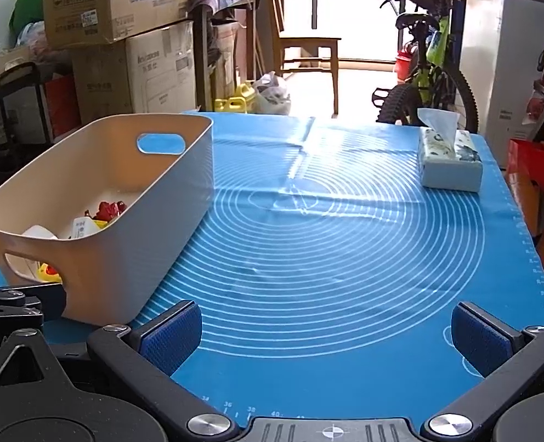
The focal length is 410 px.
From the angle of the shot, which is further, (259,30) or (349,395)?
(259,30)

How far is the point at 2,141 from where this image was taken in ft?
3.63

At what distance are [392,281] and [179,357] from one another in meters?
0.34

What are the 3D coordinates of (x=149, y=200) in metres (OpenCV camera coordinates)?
(-0.115, -0.018, 0.373)

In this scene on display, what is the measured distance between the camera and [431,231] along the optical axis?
492mm

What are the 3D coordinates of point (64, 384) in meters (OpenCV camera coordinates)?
(-0.041, 0.031, 0.068)

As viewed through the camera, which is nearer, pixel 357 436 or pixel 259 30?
pixel 357 436

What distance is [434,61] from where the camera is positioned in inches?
49.03

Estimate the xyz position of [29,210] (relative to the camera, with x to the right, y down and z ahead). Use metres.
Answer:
(-0.302, -0.012, 0.445)

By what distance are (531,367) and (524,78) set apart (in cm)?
167.9

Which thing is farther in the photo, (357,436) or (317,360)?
(317,360)

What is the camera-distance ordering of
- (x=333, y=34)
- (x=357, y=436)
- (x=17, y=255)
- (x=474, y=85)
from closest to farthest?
(x=357, y=436), (x=17, y=255), (x=474, y=85), (x=333, y=34)

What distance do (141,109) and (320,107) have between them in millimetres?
1334

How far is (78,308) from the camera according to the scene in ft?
1.18

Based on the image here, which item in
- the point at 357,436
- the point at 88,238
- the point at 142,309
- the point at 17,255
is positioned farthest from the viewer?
the point at 142,309

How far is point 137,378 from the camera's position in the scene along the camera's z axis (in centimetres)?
7.4

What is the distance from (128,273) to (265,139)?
1.528 ft

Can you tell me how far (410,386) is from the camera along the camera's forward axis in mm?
308

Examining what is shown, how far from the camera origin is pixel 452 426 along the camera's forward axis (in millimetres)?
56

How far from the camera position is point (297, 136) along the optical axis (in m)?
0.77

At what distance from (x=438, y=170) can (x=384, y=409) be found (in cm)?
38.4

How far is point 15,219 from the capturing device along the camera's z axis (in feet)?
1.38

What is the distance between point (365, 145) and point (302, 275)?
1.208 ft
